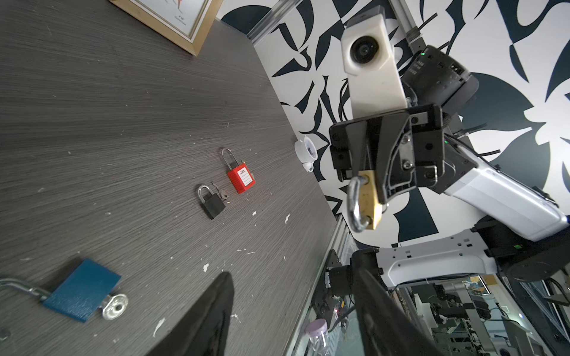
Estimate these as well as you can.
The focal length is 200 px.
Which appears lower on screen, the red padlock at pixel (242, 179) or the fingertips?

the fingertips

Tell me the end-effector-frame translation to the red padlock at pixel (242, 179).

9.0 cm to the left, then 9.8 cm down, then 27.3 cm forward

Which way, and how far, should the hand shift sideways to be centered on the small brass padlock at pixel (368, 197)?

5.2 cm to the right

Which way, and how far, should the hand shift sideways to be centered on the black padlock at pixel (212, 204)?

12.2 cm to the left

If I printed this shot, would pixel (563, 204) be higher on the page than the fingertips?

yes

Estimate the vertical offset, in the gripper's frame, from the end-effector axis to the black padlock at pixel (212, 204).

9.9 cm down

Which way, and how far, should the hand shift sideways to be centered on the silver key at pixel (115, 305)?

16.8 cm to the left

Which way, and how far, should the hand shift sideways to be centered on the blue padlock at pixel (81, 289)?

18.2 cm to the left

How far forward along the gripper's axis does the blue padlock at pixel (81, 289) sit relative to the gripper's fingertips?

5.2 cm

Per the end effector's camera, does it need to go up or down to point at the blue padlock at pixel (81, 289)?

down

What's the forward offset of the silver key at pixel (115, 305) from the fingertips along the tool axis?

5.7 cm

